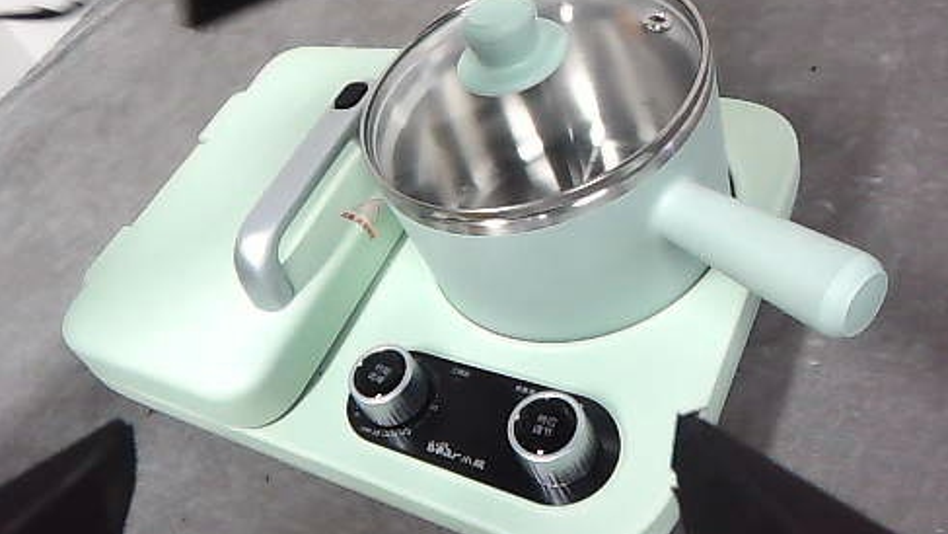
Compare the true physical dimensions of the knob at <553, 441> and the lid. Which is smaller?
knob
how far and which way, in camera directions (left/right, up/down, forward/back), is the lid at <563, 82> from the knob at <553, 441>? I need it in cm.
right: 1, up: 15, forward: 2
